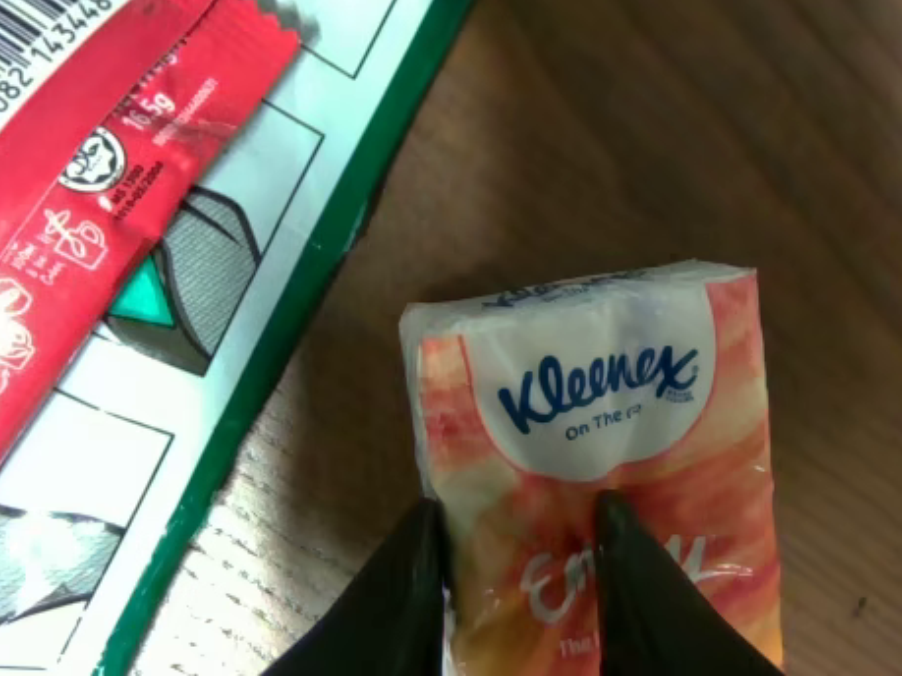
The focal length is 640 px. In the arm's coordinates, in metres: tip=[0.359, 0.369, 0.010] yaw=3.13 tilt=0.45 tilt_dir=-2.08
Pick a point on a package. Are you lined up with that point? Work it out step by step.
Package: pixel (588, 378)
Where the gripper would land: (505, 553)
Error right in the image: about 0.008 m
Error up in the image: about 0.027 m
Image right, in the arm's axes = (cos(yaw), sin(yaw)) = (cos(3.13), sin(3.13)) = (-1.000, 0.012)
Image up, in the arm's axes = (-sin(yaw), cos(yaw)) = (-0.012, -1.000)
Move = error right * image right + error up * image up = 0.008 * (-1.000, 0.012) + 0.027 * (-0.012, -1.000) = (-0.008, -0.027) m
Target = tip + move = (0.359, 0.369) + (-0.008, -0.027) = (0.351, 0.342) m
Length of the move = sqrt((-0.008)^2 + (-0.027)^2) = 0.028 m
Lined up (within 0.02 m)? 0.028 >= 0.02, so no
